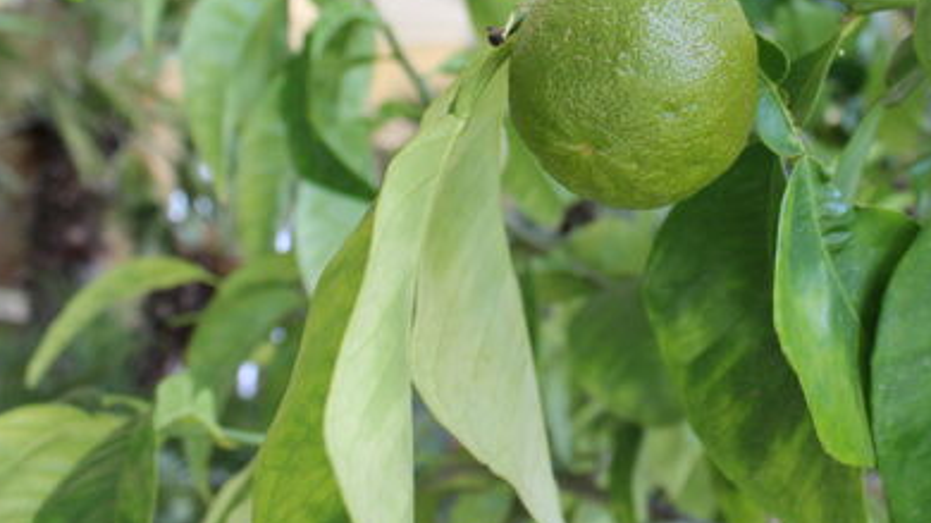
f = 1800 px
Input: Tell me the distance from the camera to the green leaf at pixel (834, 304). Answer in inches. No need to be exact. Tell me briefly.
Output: Close to 15 inches.
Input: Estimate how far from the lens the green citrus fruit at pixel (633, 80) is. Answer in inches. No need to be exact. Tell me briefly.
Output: Close to 15 inches.
